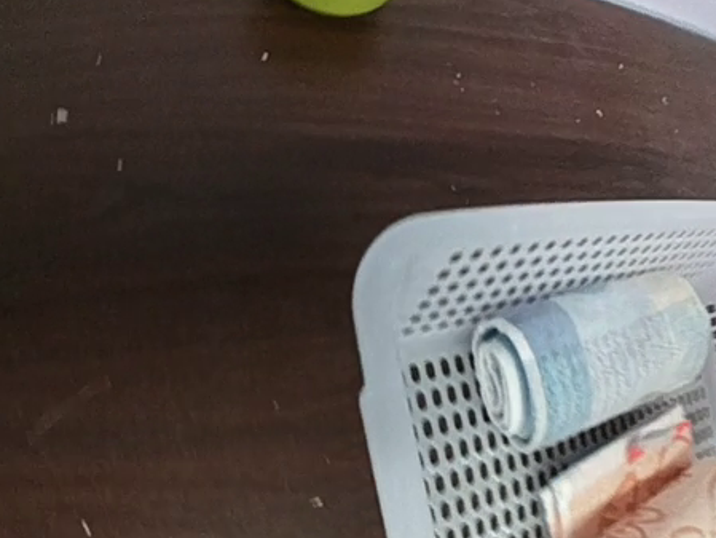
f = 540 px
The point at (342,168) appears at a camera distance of 32.8 centimeters.
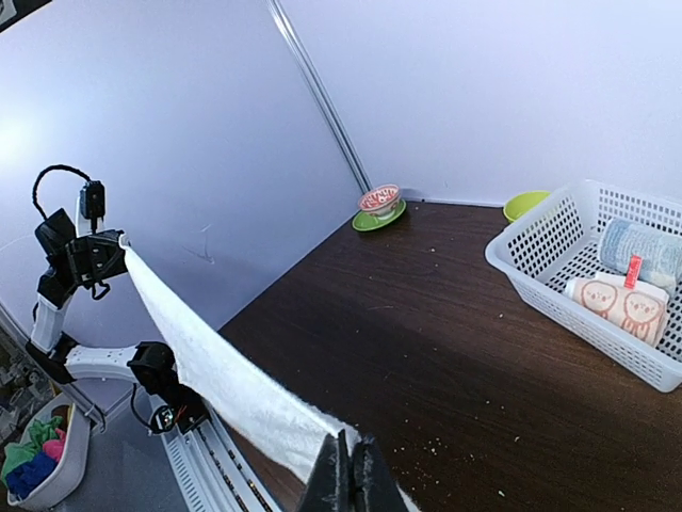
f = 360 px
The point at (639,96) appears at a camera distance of 41.1 centimeters.
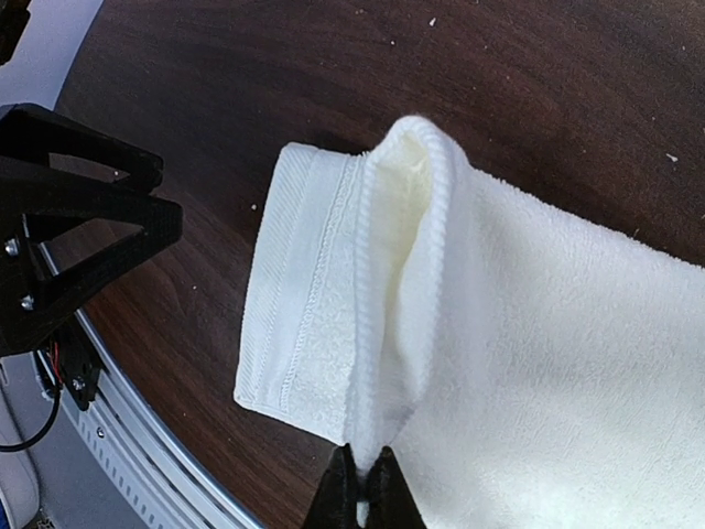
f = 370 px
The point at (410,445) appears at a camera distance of 10.8 centimeters.
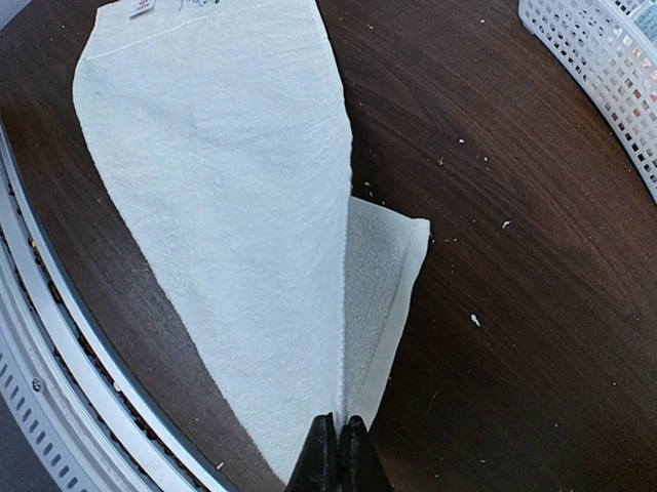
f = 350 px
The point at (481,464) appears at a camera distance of 17.7 centimeters.
